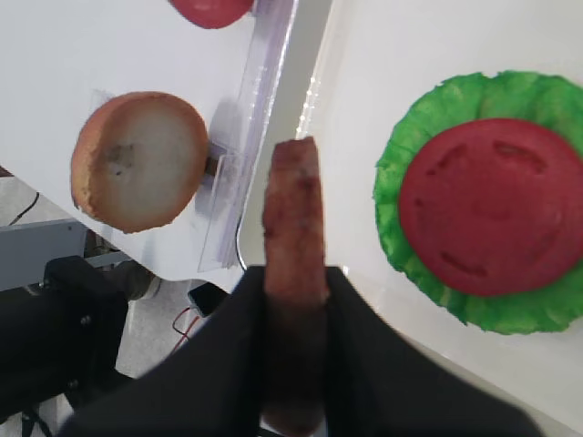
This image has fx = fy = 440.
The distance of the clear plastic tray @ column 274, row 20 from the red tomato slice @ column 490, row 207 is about 0.171 meters.
